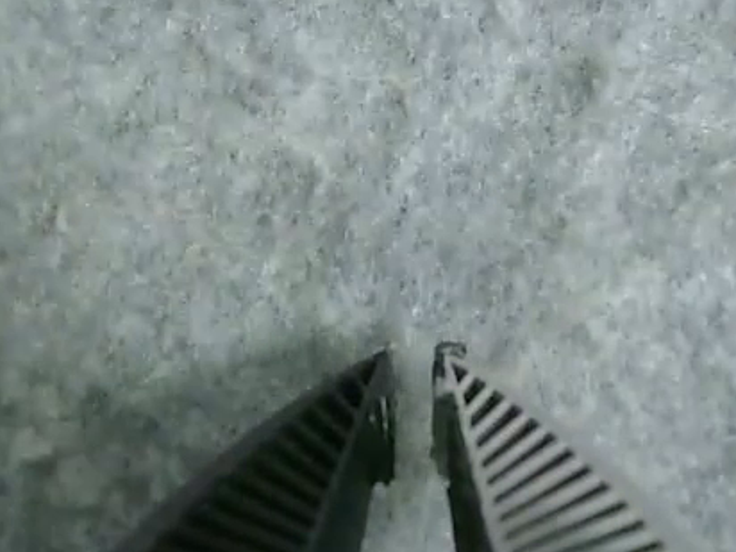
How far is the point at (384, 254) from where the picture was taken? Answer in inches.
5.5

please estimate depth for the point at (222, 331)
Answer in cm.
14.4

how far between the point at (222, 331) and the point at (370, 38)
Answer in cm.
5.8

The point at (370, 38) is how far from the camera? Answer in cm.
14.4

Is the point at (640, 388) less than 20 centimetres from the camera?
Yes

